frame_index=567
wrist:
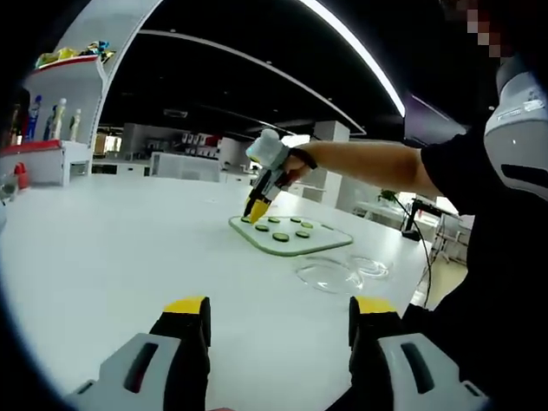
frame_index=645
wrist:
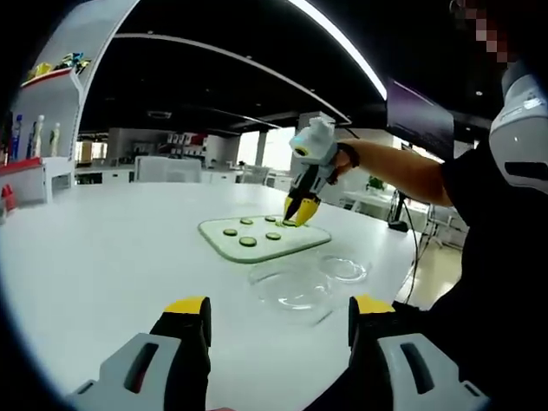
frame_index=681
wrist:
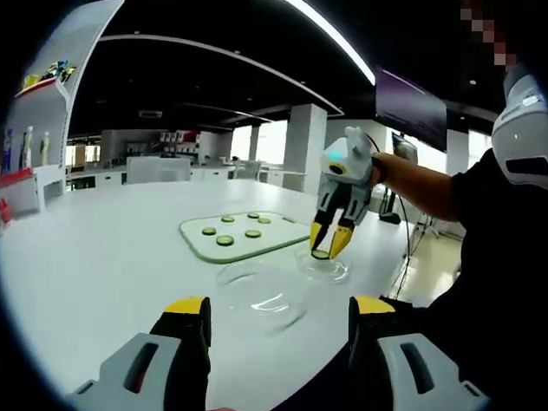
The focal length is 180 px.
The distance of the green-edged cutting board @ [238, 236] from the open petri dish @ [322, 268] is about 17.5 cm.
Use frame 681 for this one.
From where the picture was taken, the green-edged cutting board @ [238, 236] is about 36.3 cm away.
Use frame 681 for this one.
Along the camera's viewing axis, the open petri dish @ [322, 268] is 28.1 cm out.
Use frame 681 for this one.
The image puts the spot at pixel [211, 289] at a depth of 20.3 cm.
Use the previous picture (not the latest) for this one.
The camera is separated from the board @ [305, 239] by 39.4 cm.
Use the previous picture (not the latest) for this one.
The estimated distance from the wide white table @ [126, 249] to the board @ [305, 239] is 35.7 cm.
